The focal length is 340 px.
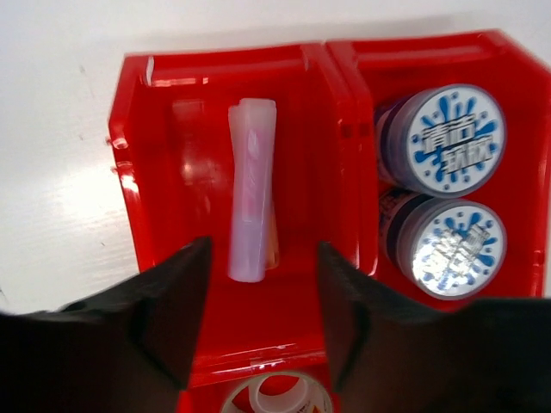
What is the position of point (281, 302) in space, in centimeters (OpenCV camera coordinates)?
(0.4, 6.3, 23.1)

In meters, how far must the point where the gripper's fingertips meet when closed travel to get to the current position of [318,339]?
0.081

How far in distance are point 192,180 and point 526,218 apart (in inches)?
8.56

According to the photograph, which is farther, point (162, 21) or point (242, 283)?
point (242, 283)

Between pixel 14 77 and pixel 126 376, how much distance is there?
0.232 metres

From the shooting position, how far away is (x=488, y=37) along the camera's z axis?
0.214m

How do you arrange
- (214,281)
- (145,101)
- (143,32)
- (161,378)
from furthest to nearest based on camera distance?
(214,281) → (143,32) → (145,101) → (161,378)

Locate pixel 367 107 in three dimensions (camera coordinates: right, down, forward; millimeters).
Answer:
(46, -52, 171)

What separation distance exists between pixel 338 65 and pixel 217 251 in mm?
152

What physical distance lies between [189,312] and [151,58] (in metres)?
0.149

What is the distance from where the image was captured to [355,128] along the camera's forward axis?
173mm

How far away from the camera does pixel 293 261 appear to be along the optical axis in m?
0.262

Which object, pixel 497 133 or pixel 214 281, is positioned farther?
pixel 214 281

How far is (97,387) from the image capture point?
64 millimetres

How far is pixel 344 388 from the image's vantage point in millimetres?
90

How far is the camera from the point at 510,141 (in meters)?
0.204

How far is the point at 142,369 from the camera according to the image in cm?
7.8

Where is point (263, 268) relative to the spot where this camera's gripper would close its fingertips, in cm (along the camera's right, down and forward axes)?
(-0.2, 2.3, 7.8)

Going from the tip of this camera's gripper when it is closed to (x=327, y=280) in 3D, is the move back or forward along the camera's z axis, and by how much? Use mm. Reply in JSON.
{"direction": "back", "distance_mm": 32}

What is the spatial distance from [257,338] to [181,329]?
97mm

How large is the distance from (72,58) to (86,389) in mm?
226

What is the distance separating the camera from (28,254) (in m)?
0.239

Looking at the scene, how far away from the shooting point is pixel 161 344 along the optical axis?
91 mm

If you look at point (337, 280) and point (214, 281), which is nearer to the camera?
point (337, 280)

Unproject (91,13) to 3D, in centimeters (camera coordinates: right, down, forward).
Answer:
(-11.7, -12.5, 21.4)

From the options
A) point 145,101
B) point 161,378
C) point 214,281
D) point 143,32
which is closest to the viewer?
point 161,378

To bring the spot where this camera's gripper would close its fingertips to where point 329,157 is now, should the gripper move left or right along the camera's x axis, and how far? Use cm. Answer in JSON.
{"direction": "right", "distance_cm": 3.6}
